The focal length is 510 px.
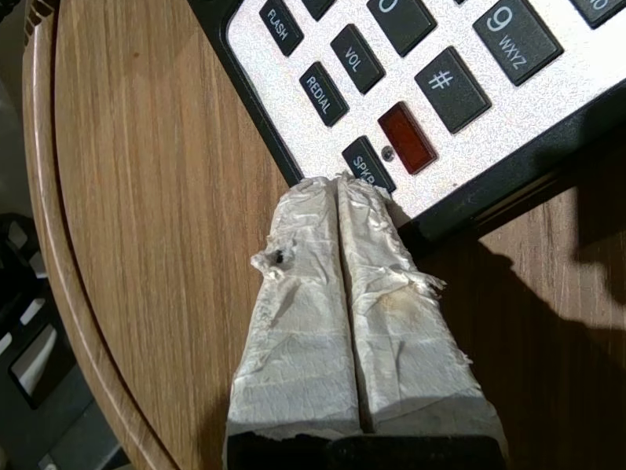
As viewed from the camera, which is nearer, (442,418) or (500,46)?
(442,418)

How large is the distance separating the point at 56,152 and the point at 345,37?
0.624 feet

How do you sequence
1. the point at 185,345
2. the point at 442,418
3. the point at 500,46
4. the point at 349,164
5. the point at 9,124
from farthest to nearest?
1. the point at 9,124
2. the point at 185,345
3. the point at 349,164
4. the point at 500,46
5. the point at 442,418

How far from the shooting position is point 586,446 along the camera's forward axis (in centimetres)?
14.1

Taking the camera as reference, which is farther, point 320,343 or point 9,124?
point 9,124

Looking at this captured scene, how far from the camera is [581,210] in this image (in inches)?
5.21

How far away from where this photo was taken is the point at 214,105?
0.621 ft

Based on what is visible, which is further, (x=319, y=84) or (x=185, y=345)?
(x=185, y=345)

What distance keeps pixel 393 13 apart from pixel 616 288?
88 millimetres

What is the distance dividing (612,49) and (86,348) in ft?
0.766

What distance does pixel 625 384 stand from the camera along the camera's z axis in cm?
13.3

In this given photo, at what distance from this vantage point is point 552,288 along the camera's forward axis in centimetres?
13.9

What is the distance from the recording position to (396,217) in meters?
0.120

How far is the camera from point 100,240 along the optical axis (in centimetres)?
23.5

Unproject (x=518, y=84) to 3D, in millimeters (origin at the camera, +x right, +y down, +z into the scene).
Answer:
(39, -29, 99)

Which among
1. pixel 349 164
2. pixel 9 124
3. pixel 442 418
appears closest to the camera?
pixel 442 418

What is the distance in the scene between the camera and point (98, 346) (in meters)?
0.234

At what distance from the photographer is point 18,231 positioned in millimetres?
489

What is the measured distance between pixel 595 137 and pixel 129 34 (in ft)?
0.614

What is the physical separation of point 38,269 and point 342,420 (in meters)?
0.485

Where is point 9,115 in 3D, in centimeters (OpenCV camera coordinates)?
(-29.1, -11.4, 46.4)

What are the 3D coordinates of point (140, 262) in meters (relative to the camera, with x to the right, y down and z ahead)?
(-0.078, 0.012, 0.223)

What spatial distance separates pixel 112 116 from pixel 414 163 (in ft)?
0.528
